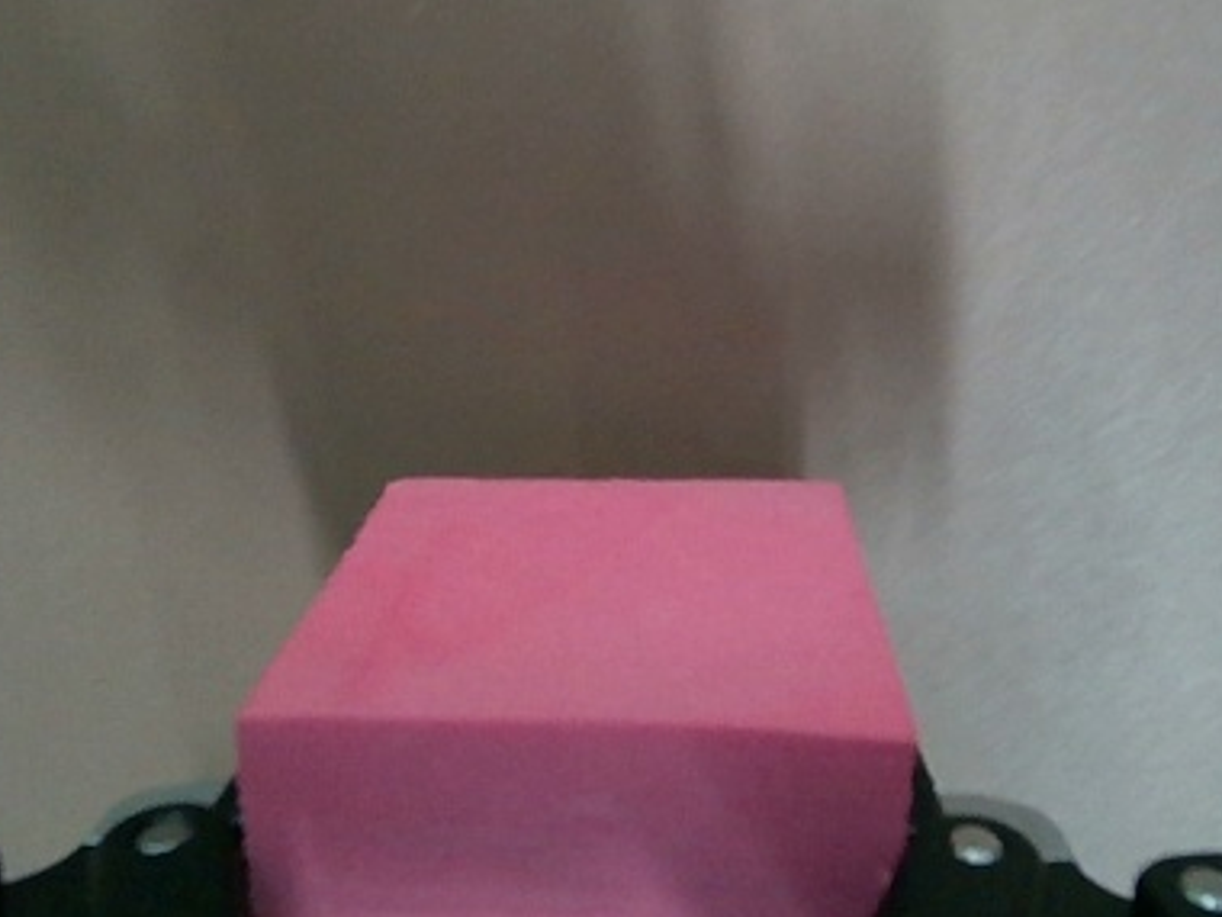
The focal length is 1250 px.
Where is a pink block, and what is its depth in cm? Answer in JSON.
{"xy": [577, 748], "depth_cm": 10.7}
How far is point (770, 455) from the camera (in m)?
0.180
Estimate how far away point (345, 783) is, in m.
0.107
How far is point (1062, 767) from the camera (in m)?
0.186
